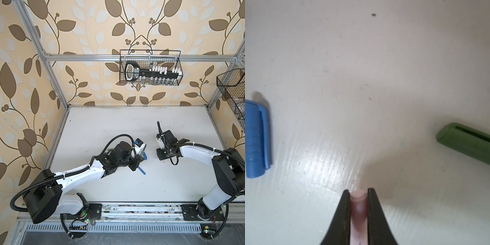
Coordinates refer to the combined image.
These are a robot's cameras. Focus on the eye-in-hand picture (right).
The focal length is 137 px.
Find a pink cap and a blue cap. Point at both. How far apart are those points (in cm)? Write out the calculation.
Pink cap: pixel (358, 207), depth ≈ 8.6 cm
Blue cap: pixel (255, 139), depth ≈ 10.5 cm
Offset across the image ≈ 8.8 cm
Depth offset = 10.5 - 8.6 = 1.9 cm
Distance = √(offset across the image² + depth offset²) = √(8.8² + 1.9²) = 9.0 cm
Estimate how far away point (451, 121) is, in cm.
9.8
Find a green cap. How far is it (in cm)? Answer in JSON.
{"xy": [486, 150], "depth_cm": 8.8}
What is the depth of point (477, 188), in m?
0.100
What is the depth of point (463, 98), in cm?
9.6
